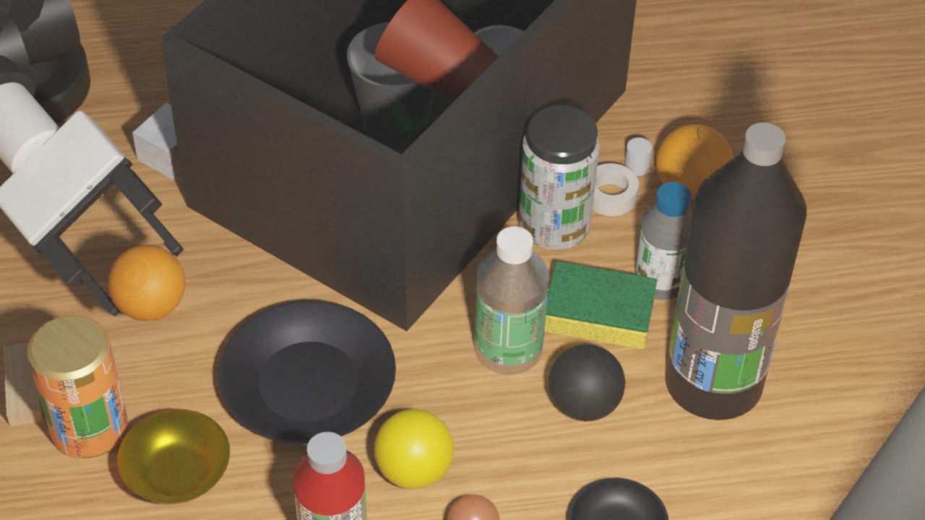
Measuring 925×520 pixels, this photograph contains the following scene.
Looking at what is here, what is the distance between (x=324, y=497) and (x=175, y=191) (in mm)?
450

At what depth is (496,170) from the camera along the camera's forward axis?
159.8 cm

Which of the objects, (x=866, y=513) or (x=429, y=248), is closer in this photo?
(x=866, y=513)

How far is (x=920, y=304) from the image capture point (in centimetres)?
162.4

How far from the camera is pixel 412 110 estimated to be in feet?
5.58

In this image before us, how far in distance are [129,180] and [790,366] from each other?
1.992ft

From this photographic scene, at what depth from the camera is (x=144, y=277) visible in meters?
1.48

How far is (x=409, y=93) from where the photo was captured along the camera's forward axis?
1.68 metres

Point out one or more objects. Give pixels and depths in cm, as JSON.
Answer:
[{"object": "sponge", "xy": [600, 305], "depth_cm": 157.8}, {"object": "cap", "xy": [638, 156], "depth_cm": 170.0}]

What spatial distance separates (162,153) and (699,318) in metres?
0.56

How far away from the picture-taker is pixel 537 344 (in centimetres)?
154.9

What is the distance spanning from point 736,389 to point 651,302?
0.408 feet

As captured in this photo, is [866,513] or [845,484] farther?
[845,484]

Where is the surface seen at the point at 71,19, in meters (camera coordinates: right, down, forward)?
(-0.375, -0.231, 1.689)

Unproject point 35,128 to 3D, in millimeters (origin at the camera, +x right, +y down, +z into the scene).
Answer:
(-378, -117, 1558)

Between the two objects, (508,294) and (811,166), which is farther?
(811,166)

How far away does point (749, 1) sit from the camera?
6.188ft

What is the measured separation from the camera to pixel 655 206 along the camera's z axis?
1561 mm
